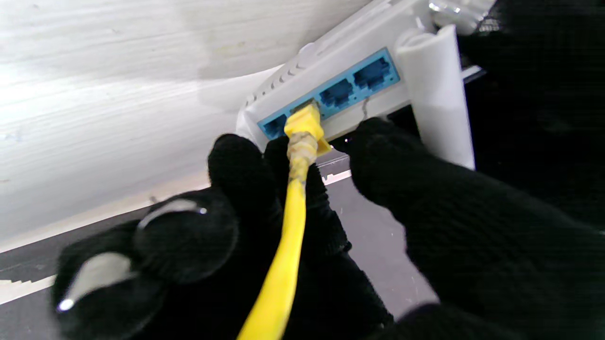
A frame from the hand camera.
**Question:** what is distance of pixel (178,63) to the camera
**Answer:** Estimated at 15.5 centimeters.

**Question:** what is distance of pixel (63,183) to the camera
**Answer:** Estimated at 22.8 centimeters.

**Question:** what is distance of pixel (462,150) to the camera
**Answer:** Estimated at 10.1 centimeters.

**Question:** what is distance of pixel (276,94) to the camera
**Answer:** Estimated at 13.4 centimeters.

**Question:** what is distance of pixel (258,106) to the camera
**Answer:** Estimated at 14.1 centimeters.

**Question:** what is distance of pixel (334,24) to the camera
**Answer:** Estimated at 19.0 centimeters.

